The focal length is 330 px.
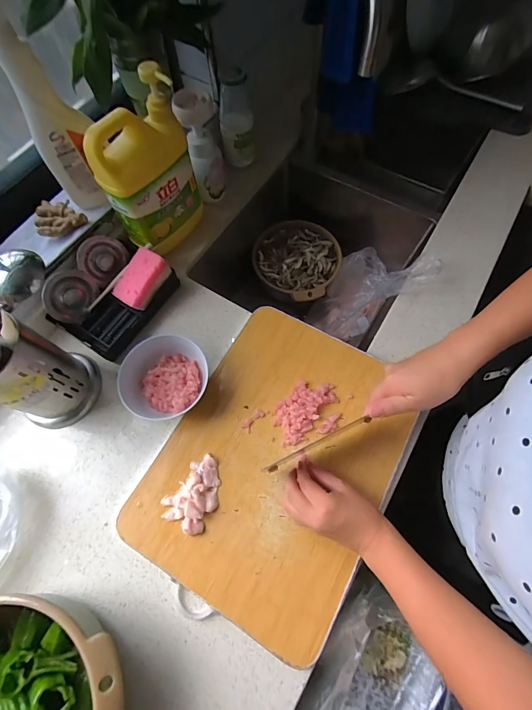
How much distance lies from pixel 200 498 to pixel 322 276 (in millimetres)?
547

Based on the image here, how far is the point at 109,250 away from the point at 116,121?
199 mm

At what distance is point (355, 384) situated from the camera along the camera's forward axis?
499 millimetres

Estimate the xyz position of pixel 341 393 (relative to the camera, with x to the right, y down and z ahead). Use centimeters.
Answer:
(11.5, 5.8, 49.6)

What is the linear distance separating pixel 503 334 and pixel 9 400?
56.4cm

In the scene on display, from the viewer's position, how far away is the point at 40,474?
0.475 m

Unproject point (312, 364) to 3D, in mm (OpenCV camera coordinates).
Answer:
(73, 14, 521)

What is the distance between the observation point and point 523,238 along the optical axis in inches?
27.60

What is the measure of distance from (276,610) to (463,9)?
1.242 m

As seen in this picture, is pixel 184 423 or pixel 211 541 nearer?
pixel 211 541

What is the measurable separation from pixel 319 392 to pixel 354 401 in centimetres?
5.4

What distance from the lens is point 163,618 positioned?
40.7 cm

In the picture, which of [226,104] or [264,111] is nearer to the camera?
[226,104]

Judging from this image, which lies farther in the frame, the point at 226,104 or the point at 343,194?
the point at 343,194

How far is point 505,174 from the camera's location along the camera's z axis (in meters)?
0.689

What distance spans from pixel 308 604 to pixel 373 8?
2.380ft

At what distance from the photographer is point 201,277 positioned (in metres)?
0.945

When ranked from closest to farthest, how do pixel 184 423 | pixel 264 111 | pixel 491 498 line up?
pixel 491 498
pixel 184 423
pixel 264 111

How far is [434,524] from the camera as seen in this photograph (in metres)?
0.437

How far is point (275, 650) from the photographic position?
0.385 meters

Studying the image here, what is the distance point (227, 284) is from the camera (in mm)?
970

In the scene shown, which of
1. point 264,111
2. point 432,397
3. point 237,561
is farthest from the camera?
point 264,111

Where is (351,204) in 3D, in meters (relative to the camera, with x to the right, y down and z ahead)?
(0.208, -0.365, 0.800)
